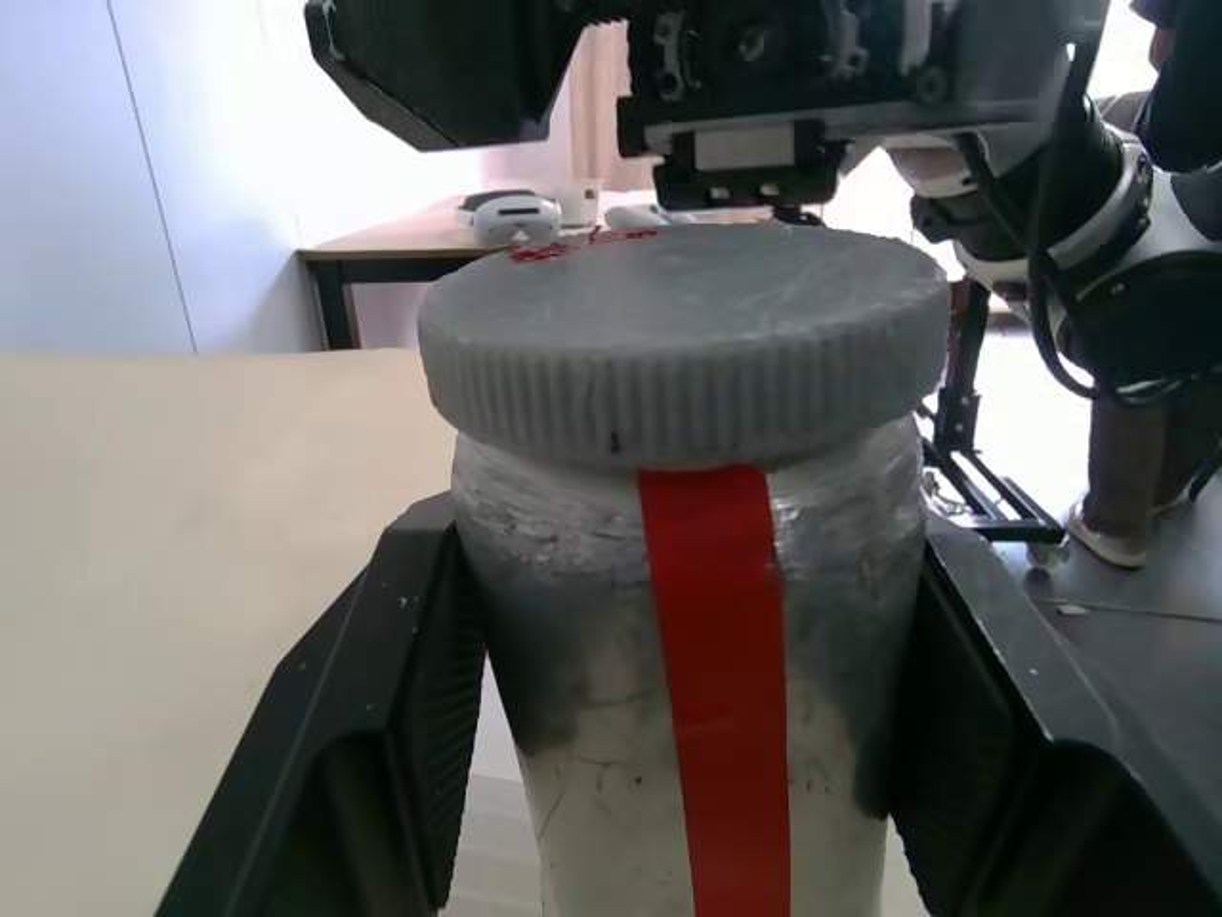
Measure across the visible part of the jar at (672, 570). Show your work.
Physical span ≈ 4.2 cm
Edges: (470, 570), (917, 570)
Span in the image = 917 - 470 = 447 px
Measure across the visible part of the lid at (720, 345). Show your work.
Physical span ≈ 4.5 cm
Edges: (422, 363), (944, 332)
Span in the image = sqrt((944 - 422)^2 + (363 - 332)^2) = 523 px
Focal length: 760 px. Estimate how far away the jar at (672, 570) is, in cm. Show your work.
Depth = focal length * physical span / span in the image = 760 * 4.2 / 447 = 7.1 cm
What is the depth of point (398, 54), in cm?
10.0
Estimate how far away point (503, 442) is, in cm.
6.3
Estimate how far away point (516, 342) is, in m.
0.06
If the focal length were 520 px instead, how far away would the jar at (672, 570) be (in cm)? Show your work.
Depth = focal length * physical span / span in the image = 520 * 4.2 / 447 = 4.9 cm
